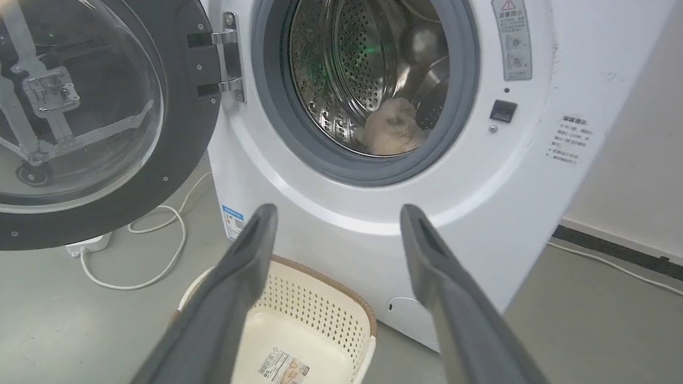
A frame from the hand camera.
Of the black skirting located at column 646, row 261 and the machine located at column 495, row 179, which is a longer way from the camera? Reply in plain English.
Checking the black skirting located at column 646, row 261 against the machine located at column 495, row 179, the farther from the camera turns out to be the black skirting.
Estimate the real-world distance between the black skirting located at column 646, row 261 and the surface at column 156, row 31. No need to be exact. Reply in plain English.
The surface at column 156, row 31 lies at a distance from the black skirting located at column 646, row 261 of about 121 cm.
camera to the surface at column 156, row 31 distance pls
No need to be exact. Reply in plain English.
From where the picture was taken, the surface at column 156, row 31 is about 40 cm away.
Please determine whether the surface at column 668, row 300 is closer to the camera than the surface at column 461, row 130.
no
Find the depth of the surface at column 32, row 336. No need to be exact. Reply in plain English.
Relative to the camera, the surface at column 32, row 336 sits at a depth of 57 cm.
Who is nearer to the camera, the surface at column 305, row 234 or the surface at column 663, row 170? Reply in plain English.
Checking the surface at column 305, row 234 against the surface at column 663, row 170, the one with less depth is the surface at column 305, row 234.
How far is the machine located at column 495, row 179 from the surface at column 461, row 130? No need to be exact. Reply in plain English.
Between the machine located at column 495, row 179 and the surface at column 461, row 130, the distance is 7 cm.
How far does the camera sit from the surface at column 568, row 354? No need to be exact. Reply in plain English.
The distance between the camera and the surface at column 568, row 354 comes out to 62 cm.
